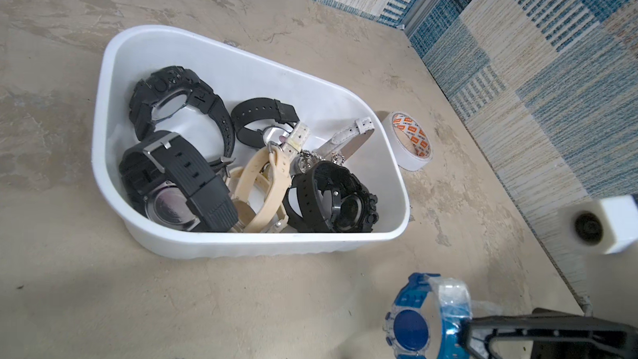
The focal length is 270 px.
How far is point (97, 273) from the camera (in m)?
0.170
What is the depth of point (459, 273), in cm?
36.0
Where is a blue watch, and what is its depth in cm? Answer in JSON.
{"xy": [406, 328], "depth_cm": 18.5}
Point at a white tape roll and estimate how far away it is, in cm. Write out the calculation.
Location: (412, 158)
Edges: (396, 111), (420, 168)
Span in the image = √((420 - 396)² + (168 - 111)²) = 62 px
Real span ≈ 9.6 cm
Depth = focal length · real span / span in the image = 270 · 9.6 / 62 = 41.8 cm
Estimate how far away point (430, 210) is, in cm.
39.1
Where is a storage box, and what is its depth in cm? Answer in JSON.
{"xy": [151, 47], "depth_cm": 19.1}
